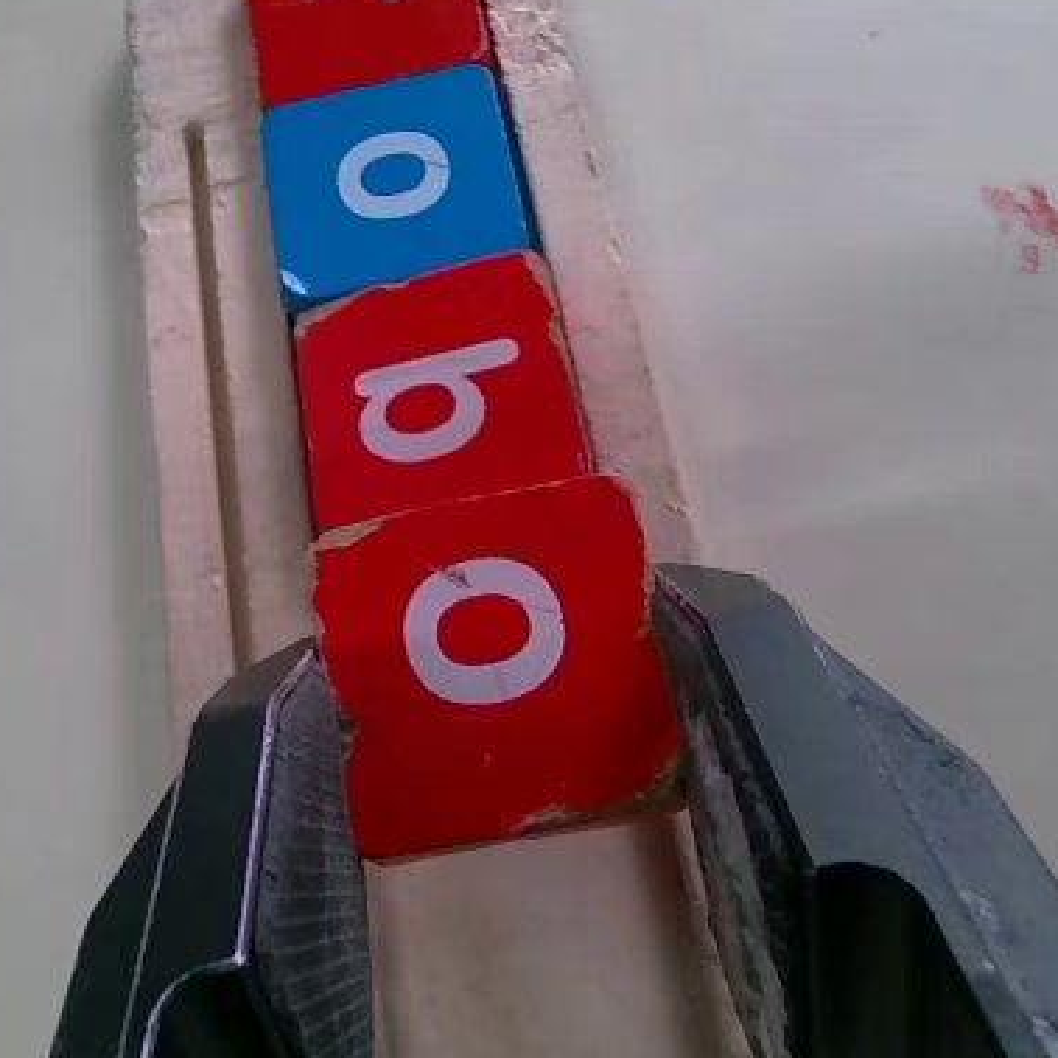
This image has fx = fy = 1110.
The breadth of the small blue tile is about 3.0 cm.
The picture puts the small blue tile at a depth of 13.5 cm.
